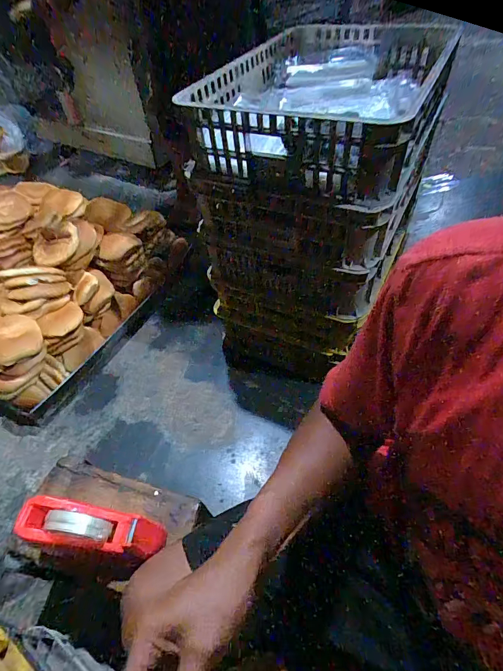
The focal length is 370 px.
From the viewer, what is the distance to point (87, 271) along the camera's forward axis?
1181 mm

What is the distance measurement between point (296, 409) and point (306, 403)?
3.3 cm

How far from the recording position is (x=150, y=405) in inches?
41.21

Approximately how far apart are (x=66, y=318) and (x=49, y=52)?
5.991 feet

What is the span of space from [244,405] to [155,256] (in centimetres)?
60.0

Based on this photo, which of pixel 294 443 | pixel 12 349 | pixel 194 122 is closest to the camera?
pixel 294 443

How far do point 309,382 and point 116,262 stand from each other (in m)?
0.75

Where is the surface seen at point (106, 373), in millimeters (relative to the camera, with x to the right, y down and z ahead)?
(-449, 116, 1130)

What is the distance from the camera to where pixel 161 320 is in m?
1.24

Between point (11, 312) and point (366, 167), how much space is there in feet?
3.21

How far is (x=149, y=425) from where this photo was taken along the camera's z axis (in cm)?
100.0

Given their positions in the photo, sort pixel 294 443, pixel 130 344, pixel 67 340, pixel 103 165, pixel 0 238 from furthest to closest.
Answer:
pixel 103 165 → pixel 0 238 → pixel 130 344 → pixel 67 340 → pixel 294 443

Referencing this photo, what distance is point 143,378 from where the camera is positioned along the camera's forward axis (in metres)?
1.13

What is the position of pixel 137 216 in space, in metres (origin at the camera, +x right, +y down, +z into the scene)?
(-0.424, -0.442, 1.356)

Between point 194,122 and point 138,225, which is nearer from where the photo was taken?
point 194,122

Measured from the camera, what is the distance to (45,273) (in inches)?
42.33

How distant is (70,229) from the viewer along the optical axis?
44.43 inches

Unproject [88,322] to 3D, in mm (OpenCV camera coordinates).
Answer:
(-506, -40, 1130)

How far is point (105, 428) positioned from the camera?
1.00m

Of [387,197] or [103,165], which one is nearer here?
[387,197]

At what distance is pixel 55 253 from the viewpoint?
1120mm

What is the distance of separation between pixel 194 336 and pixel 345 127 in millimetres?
800

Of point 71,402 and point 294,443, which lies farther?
point 71,402
